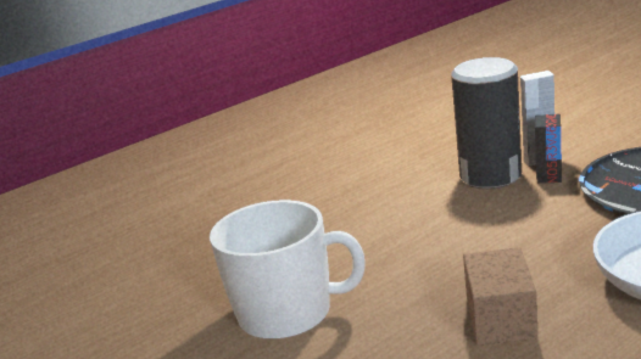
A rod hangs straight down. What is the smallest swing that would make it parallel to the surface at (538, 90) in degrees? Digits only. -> 0
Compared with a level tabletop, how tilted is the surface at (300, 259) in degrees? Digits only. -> 89
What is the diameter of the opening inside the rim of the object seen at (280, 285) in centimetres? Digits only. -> 9
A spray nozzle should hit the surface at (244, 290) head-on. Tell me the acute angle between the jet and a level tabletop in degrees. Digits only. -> 4
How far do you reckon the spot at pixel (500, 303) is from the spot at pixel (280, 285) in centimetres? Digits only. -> 17
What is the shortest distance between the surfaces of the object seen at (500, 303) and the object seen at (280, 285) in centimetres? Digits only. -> 8
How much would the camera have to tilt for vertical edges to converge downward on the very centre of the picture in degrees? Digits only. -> 65
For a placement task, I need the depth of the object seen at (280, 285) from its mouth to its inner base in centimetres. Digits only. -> 8
